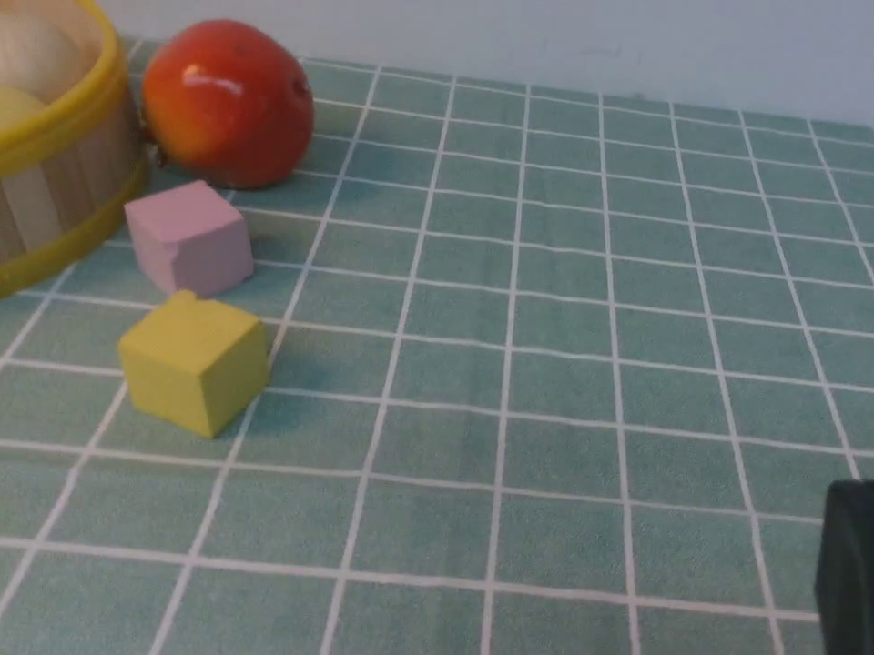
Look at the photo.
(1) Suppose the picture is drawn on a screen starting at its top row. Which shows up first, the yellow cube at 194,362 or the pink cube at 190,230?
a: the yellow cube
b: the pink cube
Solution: b
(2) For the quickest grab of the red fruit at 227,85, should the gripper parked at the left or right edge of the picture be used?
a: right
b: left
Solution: b
